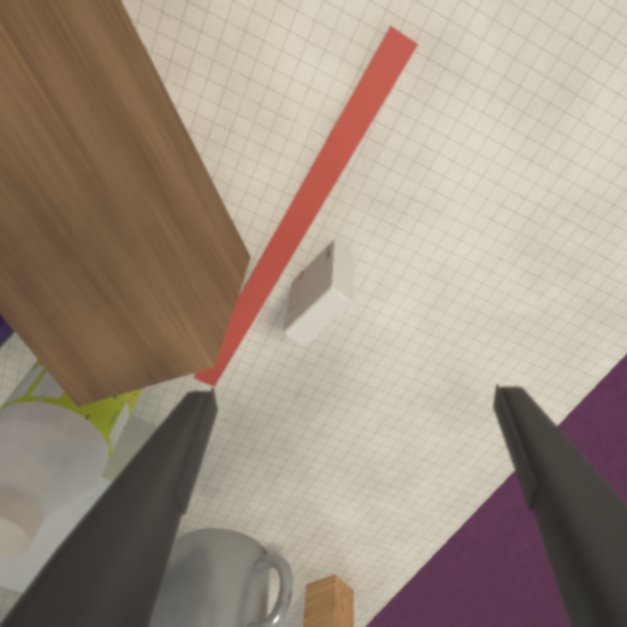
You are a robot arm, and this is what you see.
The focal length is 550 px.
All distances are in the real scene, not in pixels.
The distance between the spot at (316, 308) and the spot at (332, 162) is 7.3 centimetres.
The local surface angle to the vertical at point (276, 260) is 90 deg.
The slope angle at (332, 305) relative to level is 0 deg.
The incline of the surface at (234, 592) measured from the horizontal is 88 deg.
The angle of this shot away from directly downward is 33 deg.
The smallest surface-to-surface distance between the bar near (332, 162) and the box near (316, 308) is 0.7 centimetres.
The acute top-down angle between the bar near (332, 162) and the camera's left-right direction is 62 deg.
